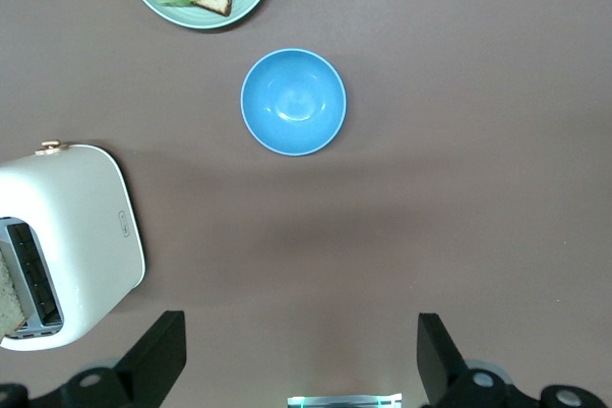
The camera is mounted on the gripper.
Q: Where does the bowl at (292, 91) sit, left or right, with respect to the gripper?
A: Left
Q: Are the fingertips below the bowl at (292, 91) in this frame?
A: Yes
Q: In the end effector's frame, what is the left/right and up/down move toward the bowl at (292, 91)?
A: 39 mm to the left, 139 mm up
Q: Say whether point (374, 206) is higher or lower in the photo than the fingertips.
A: Higher
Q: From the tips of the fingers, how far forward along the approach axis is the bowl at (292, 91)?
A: 380 mm
